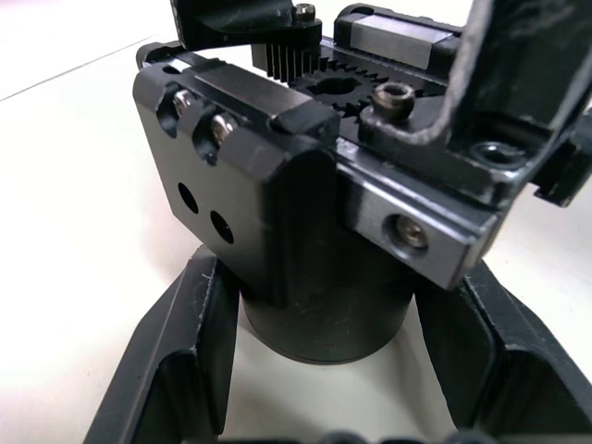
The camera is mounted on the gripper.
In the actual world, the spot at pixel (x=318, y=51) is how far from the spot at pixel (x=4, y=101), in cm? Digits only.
20.1
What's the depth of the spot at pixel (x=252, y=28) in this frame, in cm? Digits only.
7.6
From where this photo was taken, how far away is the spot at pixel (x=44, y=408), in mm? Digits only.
82
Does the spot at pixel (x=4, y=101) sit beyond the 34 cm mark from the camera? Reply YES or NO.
NO
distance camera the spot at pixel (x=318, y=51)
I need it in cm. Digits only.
7.4
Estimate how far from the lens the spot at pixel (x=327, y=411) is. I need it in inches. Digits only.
3.2
